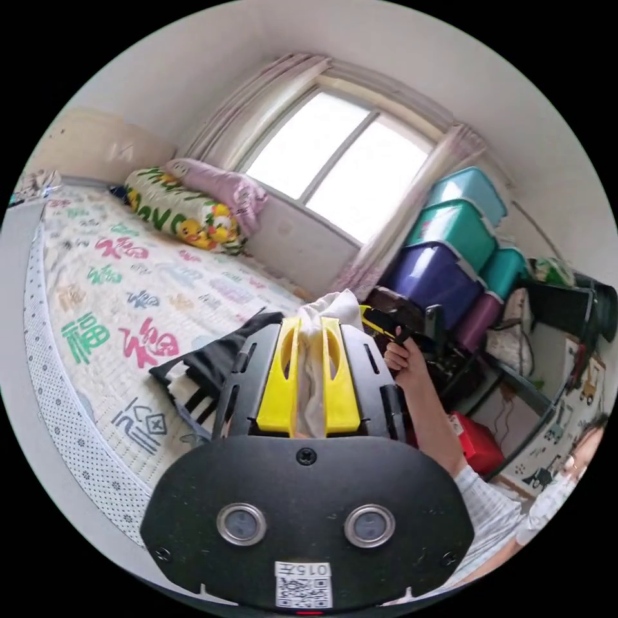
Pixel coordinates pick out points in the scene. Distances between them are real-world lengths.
- point 308,260 → point 279,282 length: 0.4 m
- point 300,203/point 185,397 closer to camera: Point 185,397
- point 185,397 / point 300,203 distance: 1.9 m
- camera depth of point 308,260: 1.8 m
